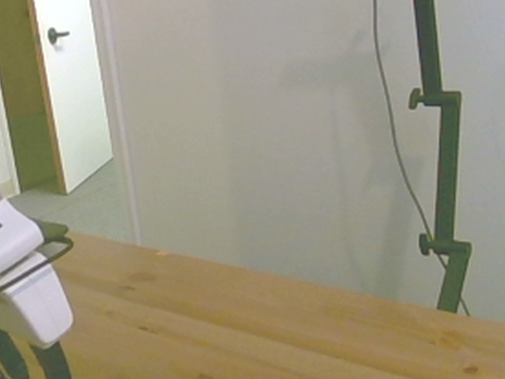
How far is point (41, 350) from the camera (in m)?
0.664
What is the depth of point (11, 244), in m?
0.613
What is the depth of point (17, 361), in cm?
76.3
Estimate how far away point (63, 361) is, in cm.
68.6
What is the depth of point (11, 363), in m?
0.759
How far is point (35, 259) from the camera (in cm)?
62.7
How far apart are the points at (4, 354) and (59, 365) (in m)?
0.097
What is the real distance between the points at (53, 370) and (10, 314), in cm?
7.7
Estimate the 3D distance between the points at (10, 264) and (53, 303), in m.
0.053
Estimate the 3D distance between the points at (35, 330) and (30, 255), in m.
0.064
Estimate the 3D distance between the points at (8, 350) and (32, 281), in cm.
17.8
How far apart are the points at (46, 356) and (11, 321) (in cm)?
4.9
